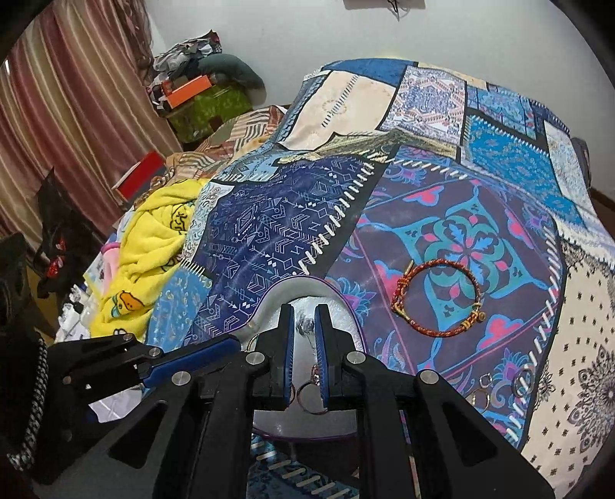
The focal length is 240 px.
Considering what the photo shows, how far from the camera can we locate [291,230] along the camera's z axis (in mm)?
210

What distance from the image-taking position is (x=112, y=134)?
3.659 ft

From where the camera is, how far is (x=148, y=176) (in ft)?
3.06

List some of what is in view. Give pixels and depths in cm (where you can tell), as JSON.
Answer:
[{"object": "yellow blanket", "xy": [154, 238], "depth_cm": 38.9}, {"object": "open purple-rimmed jewelry case", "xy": [338, 295], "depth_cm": 13.2}, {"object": "red braided bracelet", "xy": [438, 295]}, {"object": "thin ring", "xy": [308, 395]}]

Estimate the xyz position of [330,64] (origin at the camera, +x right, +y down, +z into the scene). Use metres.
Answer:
(0.084, -0.521, 0.496)

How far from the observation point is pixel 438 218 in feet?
0.55

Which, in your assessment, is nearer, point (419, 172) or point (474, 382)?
point (474, 382)

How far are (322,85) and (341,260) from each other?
48.7cm

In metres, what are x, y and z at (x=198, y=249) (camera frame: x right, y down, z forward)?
(-0.138, -0.006, 0.303)

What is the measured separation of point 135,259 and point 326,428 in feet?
1.43

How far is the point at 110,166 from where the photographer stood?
3.895 feet

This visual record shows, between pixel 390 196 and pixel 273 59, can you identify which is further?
pixel 273 59

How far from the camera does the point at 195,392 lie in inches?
2.43

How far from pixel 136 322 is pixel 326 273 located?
0.36 metres

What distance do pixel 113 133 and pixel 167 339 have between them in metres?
1.70

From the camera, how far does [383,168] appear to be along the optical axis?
0.22m

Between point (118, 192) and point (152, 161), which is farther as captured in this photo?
point (152, 161)

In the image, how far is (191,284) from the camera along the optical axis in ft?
0.91
